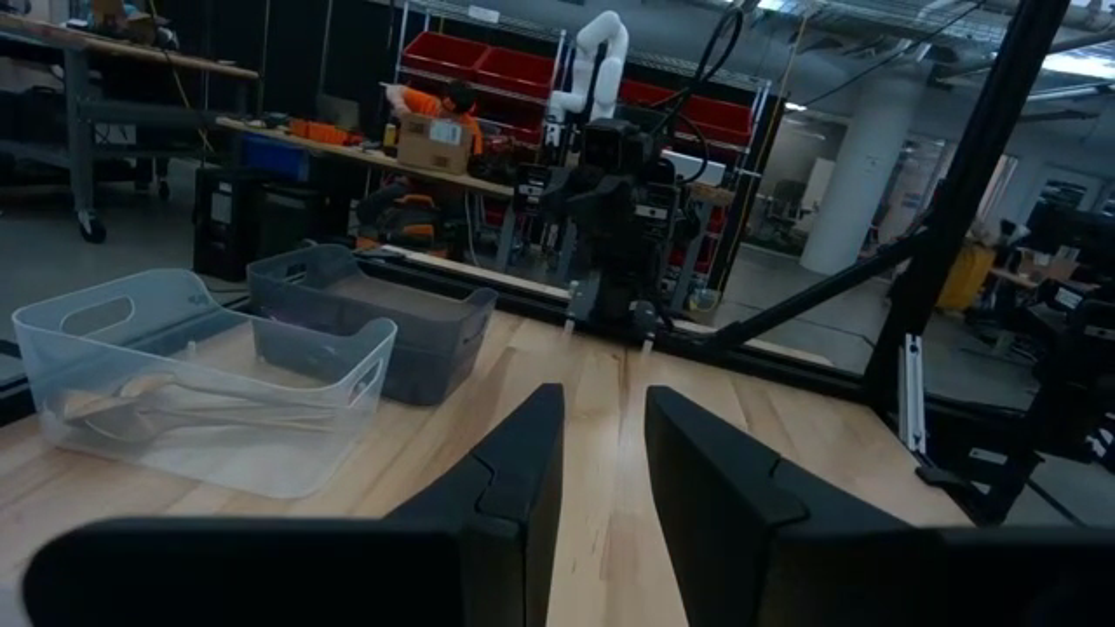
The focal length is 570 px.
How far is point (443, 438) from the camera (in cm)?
45.1
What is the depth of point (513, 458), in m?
0.073
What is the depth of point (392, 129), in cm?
279.1
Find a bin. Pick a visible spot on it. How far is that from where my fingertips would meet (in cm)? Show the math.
Where the fingertips would meet: pixel (613, 417), depth: about 11.0 cm
Bin: pixel (443, 330), depth: about 46.8 cm
Ahead = object depth - fingertip depth = 46.8 - 11.0 = 35.8 cm
Right of the fingertips: about -10.8 cm
Down from the fingertips: about -1.0 cm
Total distance = sqrt(ahead^2 + right^2 + down^2) = sqrt(35.8^2 + (-10.8)^2 + (-1.0)^2) = 37.4 cm
